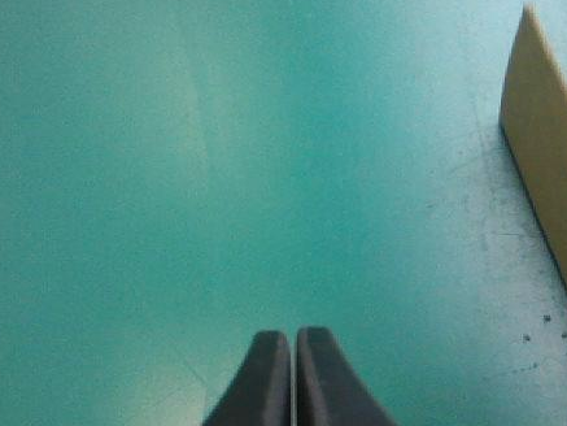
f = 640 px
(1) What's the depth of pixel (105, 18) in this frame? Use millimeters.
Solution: 406 mm from the camera.
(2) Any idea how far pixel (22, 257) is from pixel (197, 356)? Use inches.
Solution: About 4.7 in apart.
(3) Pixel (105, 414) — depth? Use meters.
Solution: About 0.332 m.
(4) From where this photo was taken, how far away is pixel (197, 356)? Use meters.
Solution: 0.331 m from the camera.
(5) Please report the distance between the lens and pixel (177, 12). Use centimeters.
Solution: About 39.3 cm from the camera.
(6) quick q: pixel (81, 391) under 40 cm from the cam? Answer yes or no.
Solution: Yes
